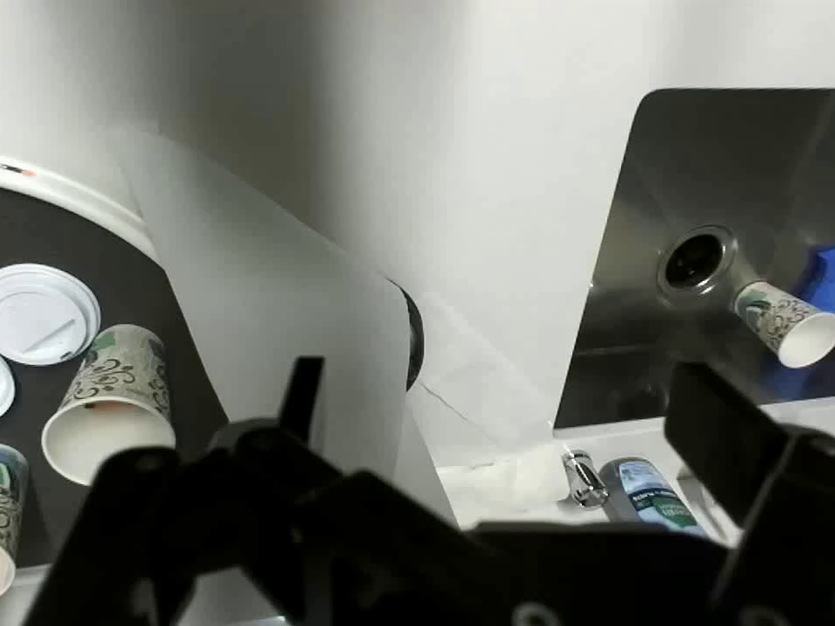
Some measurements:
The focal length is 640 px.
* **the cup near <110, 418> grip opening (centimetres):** 8
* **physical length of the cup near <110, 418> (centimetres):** 12
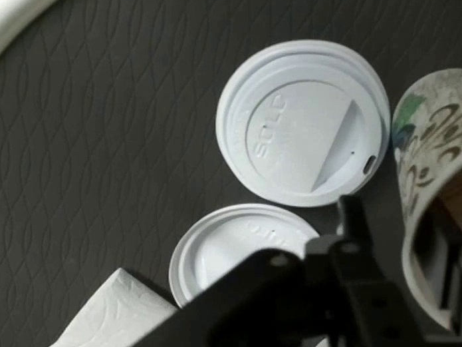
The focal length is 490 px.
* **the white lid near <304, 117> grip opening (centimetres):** 9
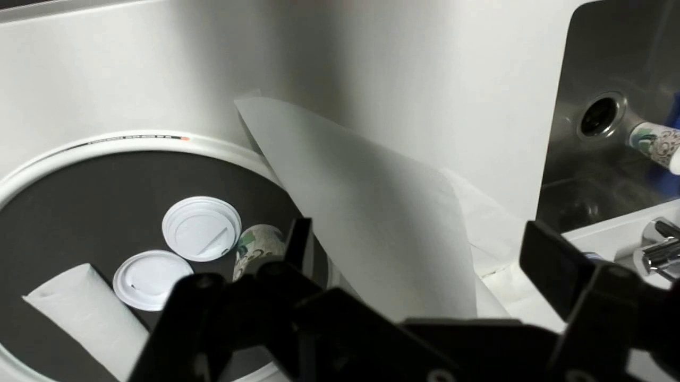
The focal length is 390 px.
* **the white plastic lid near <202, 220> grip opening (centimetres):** 9
